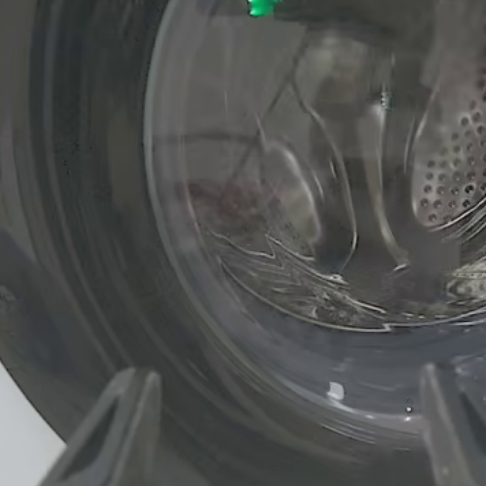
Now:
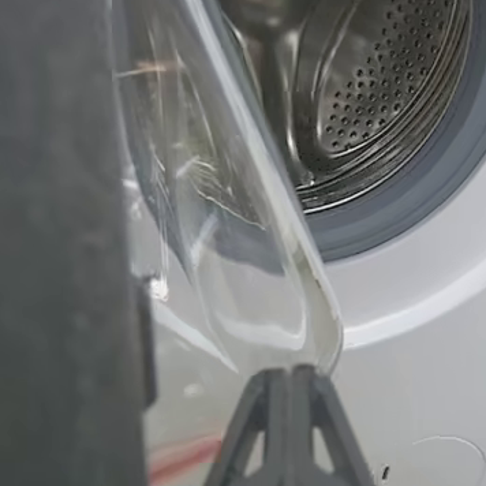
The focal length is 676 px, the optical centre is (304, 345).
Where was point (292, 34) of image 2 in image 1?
[374, 105]
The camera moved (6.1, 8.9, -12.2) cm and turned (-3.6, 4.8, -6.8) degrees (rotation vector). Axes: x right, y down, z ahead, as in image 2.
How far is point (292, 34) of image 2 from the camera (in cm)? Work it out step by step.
Same point in image 1: (374, 105)
Lens distortion: small
Corrected for the turn = (374, 105) rotated by (3.6, -4.8, 6.8) degrees = (349, 65)
Shift in x = 349 - 292 = 57 px
Pixels from centre = 349 - 304 = 45 px
Depth = (focal length * move right - pixels from centre * move ahead) / shift = (676 * 6.1 - 45 * (-12.2)) / 57 = (4123.6 - (-549)) / 57 = 4672.6 / 57 = 82.0 cm
